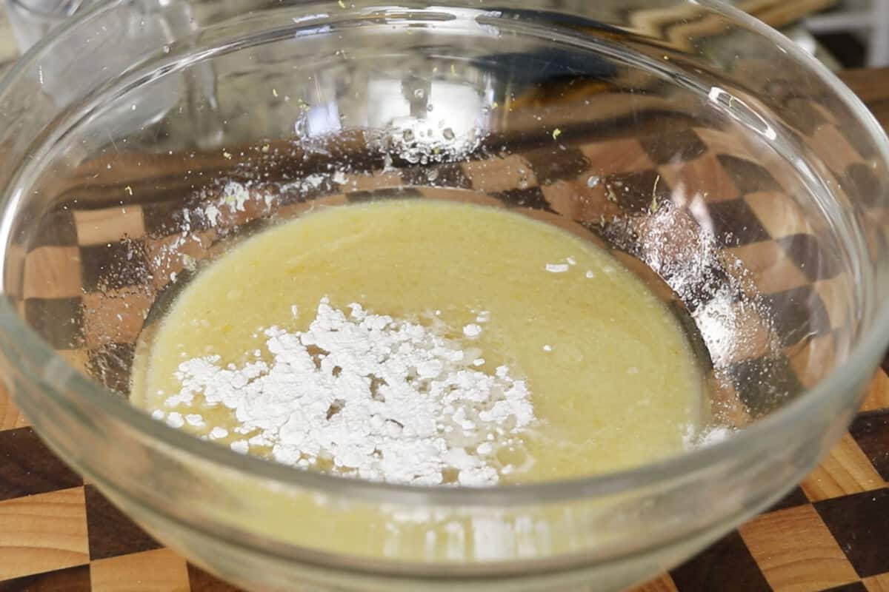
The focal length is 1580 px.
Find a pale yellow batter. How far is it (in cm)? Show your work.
Pixel: (461, 275)
Edges: (199, 275), (697, 368)
Apparent span = √((697 − 199)² + (368 − 275)²) = 507 px
Real span ≈ 15.0 cm
Distance from the camera = focal length × real span ÷ apparent span = 1580 × 15.0 ÷ 507 = 46.7 cm
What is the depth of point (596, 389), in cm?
43.9
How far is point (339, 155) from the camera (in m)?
0.514
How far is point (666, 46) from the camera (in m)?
0.484
